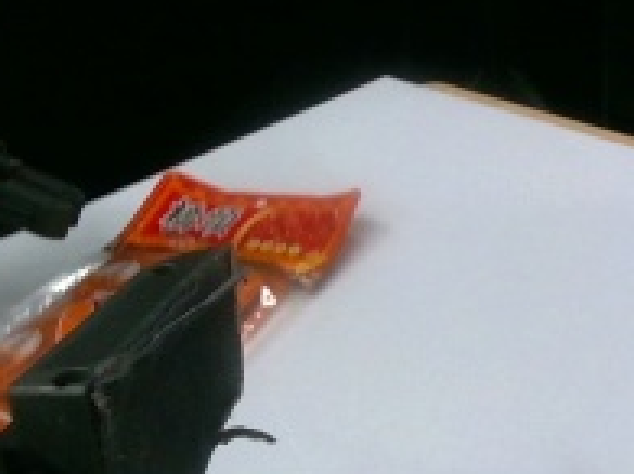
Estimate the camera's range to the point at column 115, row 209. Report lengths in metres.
0.62
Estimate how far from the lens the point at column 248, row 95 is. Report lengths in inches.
56
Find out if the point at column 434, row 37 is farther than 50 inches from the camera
yes
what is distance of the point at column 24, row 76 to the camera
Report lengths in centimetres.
118
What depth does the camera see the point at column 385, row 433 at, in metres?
0.34
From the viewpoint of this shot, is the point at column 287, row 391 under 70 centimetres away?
yes
